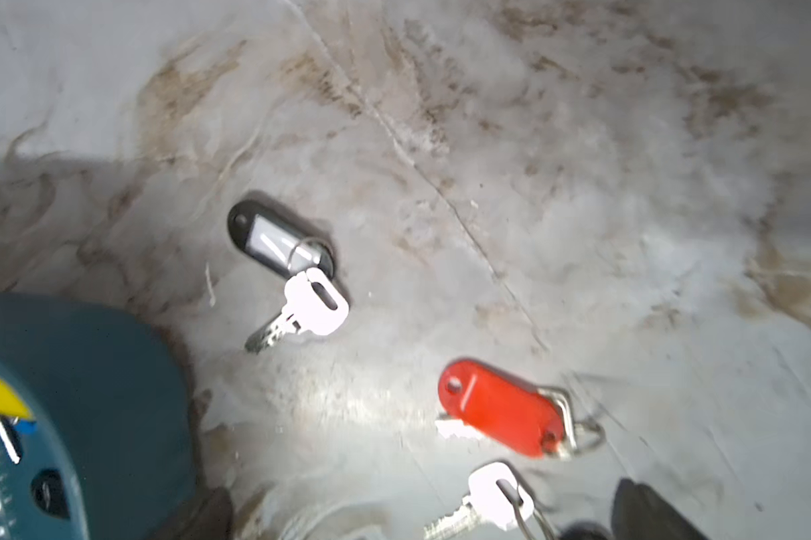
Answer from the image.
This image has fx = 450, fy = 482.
Q: Please tell me the depth of the red-tag key located at (502, 407) as seen from the camera.
A: 17.0 cm.
Q: Would lining up on the red-tag key located at (502, 407) mean heading right? Reply YES or NO.
A: YES.
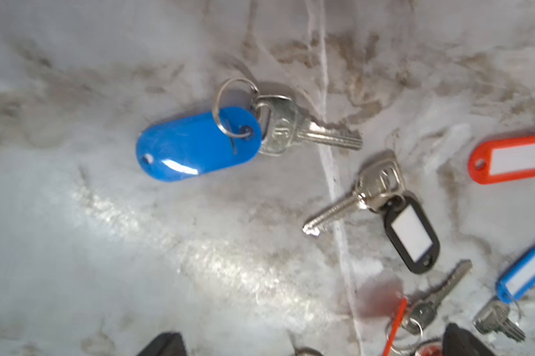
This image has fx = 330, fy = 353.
Q: Please tell me the depth of the blue-tagged key located at (197, 144) as seen from the camera.
A: 12.3 cm.
Q: Would lining up on the blue-tagged key located at (197, 144) mean heading right? Reply YES or NO.
A: NO.
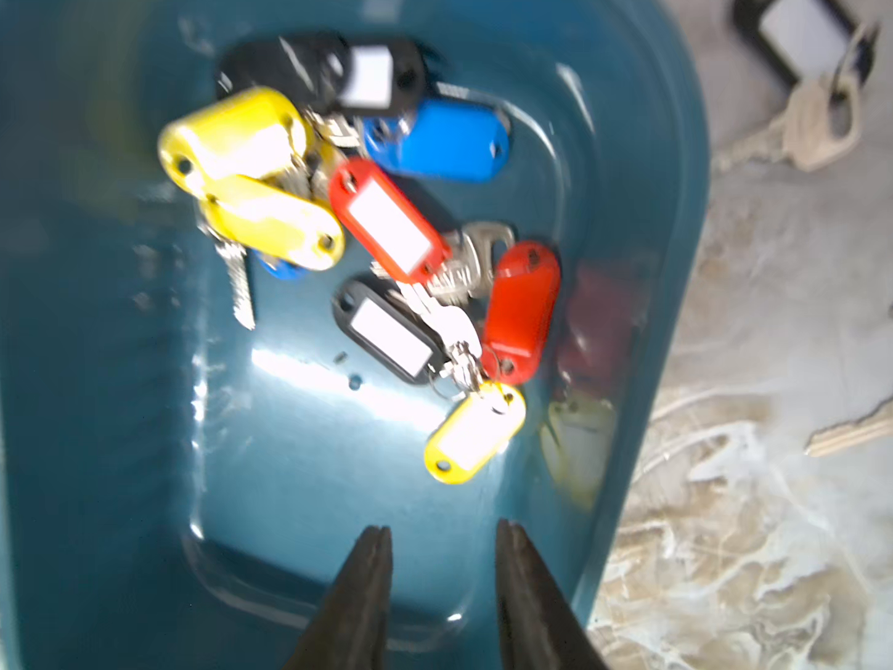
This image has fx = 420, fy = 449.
Q: Please tell me the depth of the keys located at (373, 230) as seen from the camera.
A: 14.3 cm.
Q: Would lining up on the keys located at (373, 230) mean heading right? Reply YES or NO.
A: NO.
